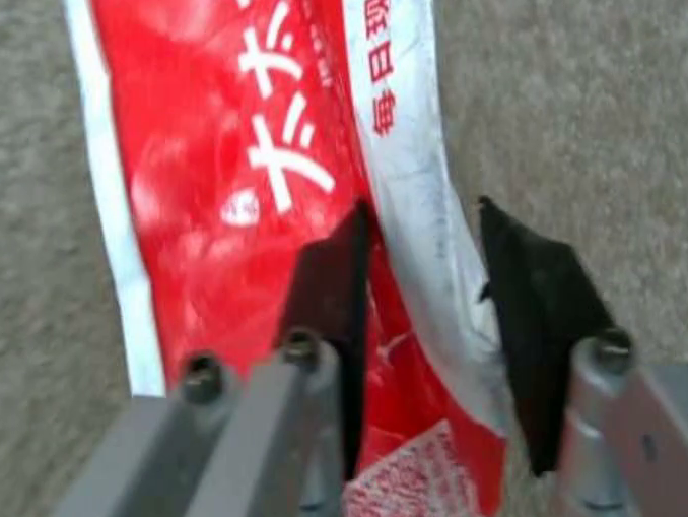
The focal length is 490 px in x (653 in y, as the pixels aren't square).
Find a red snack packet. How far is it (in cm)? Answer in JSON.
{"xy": [251, 21], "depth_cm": 13.0}
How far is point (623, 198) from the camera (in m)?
0.187
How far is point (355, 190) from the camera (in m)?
0.122
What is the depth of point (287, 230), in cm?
12.0
